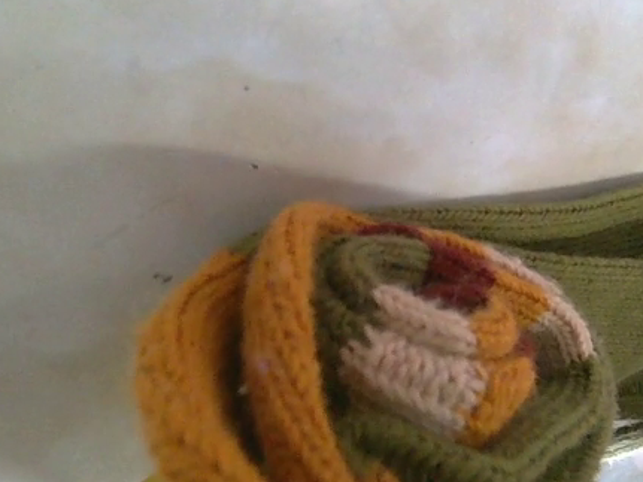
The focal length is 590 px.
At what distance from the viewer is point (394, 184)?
0.257 ft

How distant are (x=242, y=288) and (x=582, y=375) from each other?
1.80 inches

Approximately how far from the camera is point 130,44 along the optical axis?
55 mm

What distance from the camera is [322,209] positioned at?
7.3cm

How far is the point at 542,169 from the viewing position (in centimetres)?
9.0

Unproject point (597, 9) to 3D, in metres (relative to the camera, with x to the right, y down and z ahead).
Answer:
(0.038, -0.031, 0.076)

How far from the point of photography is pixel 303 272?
0.216 feet

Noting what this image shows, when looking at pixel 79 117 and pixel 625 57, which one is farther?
pixel 625 57

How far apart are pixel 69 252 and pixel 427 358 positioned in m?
0.04

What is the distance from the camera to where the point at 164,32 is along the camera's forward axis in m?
0.06

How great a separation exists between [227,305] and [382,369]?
1.9cm

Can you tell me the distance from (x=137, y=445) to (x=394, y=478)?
0.04 metres

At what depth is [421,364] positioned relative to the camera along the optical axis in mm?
67

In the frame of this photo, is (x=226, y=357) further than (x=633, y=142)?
No

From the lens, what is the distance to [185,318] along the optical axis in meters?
0.07

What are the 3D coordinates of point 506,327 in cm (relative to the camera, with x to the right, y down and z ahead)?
(2.3, 1.1, 7.2)

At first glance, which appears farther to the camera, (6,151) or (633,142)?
(633,142)

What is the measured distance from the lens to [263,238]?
0.07 m

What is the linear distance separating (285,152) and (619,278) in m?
0.07

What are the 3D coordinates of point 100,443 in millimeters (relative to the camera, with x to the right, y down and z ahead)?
(-30, 28, 82)

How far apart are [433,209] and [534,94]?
0.02 m
